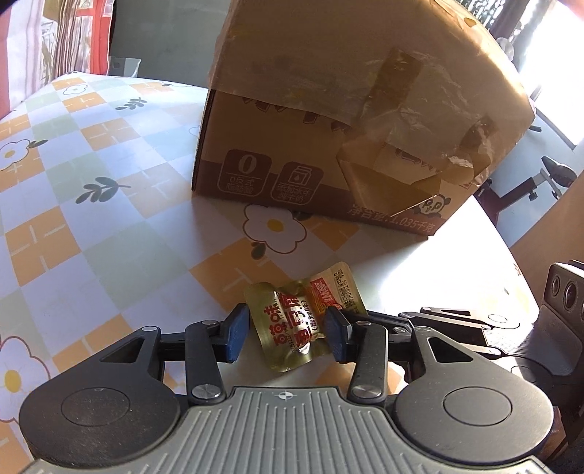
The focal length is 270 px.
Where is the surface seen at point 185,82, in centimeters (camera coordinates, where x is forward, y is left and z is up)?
(114.0, 52.6, 85.2)

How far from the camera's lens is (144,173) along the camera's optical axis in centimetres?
21.1

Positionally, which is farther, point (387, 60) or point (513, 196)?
point (513, 196)

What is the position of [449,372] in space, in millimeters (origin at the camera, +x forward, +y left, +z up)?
(61, -45, -35)

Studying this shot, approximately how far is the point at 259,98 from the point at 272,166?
58mm

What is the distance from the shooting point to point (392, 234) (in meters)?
0.291

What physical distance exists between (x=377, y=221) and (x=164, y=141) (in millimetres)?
240

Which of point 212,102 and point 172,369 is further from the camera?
point 212,102

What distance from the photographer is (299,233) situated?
0.776 feet

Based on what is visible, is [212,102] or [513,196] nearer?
[212,102]

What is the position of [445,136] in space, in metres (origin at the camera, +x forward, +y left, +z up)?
(0.191, -0.135, 0.096)

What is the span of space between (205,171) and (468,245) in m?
0.387

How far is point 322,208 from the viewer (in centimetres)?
25.0

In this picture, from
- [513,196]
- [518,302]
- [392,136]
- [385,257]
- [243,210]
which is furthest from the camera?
[513,196]

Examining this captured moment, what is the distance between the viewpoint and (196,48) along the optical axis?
3.287ft

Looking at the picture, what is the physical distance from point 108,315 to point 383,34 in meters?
0.241

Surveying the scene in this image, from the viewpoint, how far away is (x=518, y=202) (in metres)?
1.079

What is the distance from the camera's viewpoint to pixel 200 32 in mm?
939

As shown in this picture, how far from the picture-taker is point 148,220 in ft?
0.608

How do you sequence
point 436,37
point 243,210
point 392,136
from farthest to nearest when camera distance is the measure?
point 243,210 > point 392,136 > point 436,37

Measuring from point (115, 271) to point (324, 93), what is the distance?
180 millimetres

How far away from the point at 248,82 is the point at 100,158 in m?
0.163

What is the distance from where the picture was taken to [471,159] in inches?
7.87
